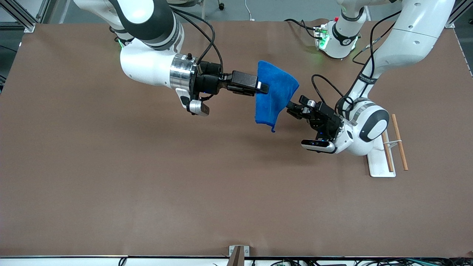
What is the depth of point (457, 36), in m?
1.332
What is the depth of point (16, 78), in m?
1.275
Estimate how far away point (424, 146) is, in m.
1.110
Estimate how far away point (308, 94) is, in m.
1.211
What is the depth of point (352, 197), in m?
1.033
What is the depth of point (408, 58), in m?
0.646
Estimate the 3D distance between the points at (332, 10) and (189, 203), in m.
2.423
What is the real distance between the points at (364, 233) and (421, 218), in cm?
24.4
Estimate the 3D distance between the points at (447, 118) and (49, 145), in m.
1.900
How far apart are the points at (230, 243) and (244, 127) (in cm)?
51.4
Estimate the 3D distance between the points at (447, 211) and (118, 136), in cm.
148.8
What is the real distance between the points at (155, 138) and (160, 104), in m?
0.182
